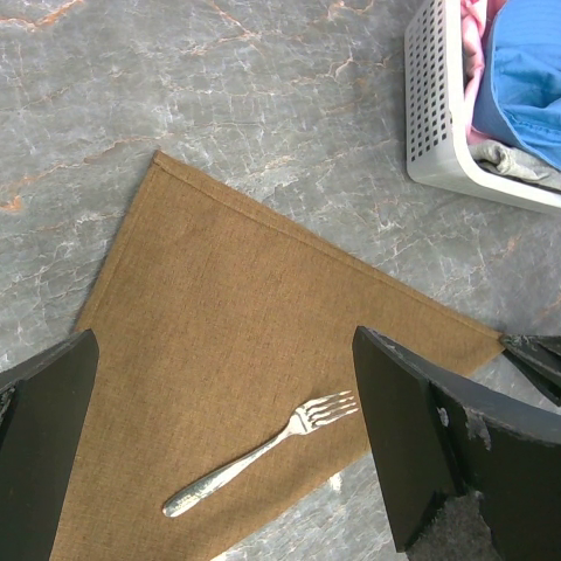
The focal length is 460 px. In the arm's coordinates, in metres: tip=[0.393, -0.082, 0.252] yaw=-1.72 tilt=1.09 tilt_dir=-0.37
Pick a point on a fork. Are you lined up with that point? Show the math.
Fork: pixel (317, 414)
Going straight down, the gripper lands at: (113, 352)
Offset right in the picture: about 0.193 m
Offset up in the picture: about -0.059 m
Picture right, in the arm's axes = (cos(yaw), sin(yaw)) = (cos(-1.72), sin(-1.72)) = (-0.149, -0.989)
Picture up, in the arm's axes = (-sin(yaw), cos(yaw)) = (0.989, -0.149)
Move = offset right * picture right + offset up * picture up = 0.193 * (-0.149, -0.989) + (-0.059) * (0.989, -0.149) = (-0.087, -0.182) m
New position = tip + move = (0.393, -0.082) + (-0.087, -0.182) = (0.306, -0.264) m
Distance to move = sqrt((-0.087)^2 + (-0.182)^2) = 0.202 m
Lined up (within 0.02 m)? 0.202 >= 0.02, so no
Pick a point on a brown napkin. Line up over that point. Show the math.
Brown napkin: pixel (223, 310)
Going straight down, the gripper lands at: (113, 352)
Offset right in the picture: about 0.096 m
Offset up in the picture: about 0.037 m
Picture right, in the arm's axes = (cos(yaw), sin(yaw)) = (cos(-1.72), sin(-1.72)) = (-0.149, -0.989)
Picture up, in the arm's axes = (-sin(yaw), cos(yaw)) = (0.989, -0.149)
Move = offset right * picture right + offset up * picture up = 0.096 * (-0.149, -0.989) + 0.037 * (0.989, -0.149) = (0.022, -0.100) m
New position = tip + move = (0.393, -0.082) + (0.022, -0.100) = (0.415, -0.182) m
Distance to move = sqrt(0.022^2 + (-0.100)^2) = 0.102 m
Already lined up (within 0.02 m)? 0.102 >= 0.02, so no
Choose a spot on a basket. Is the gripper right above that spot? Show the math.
Basket: pixel (438, 158)
Going straight down, the gripper lands at: (113, 352)
Offset right in the picture: about 0.291 m
Offset up in the picture: about 0.183 m
Picture right, in the arm's axes = (cos(yaw), sin(yaw)) = (cos(-1.72), sin(-1.72)) = (-0.149, -0.989)
Picture up, in the arm's axes = (-sin(yaw), cos(yaw)) = (0.989, -0.149)
Move = offset right * picture right + offset up * picture up = 0.291 * (-0.149, -0.989) + 0.183 * (0.989, -0.149) = (0.138, -0.315) m
New position = tip + move = (0.393, -0.082) + (0.138, -0.315) = (0.531, -0.397) m
Distance to move = sqrt(0.138^2 + (-0.315)^2) = 0.344 m
Lined up (within 0.02 m)? 0.344 >= 0.02, so no
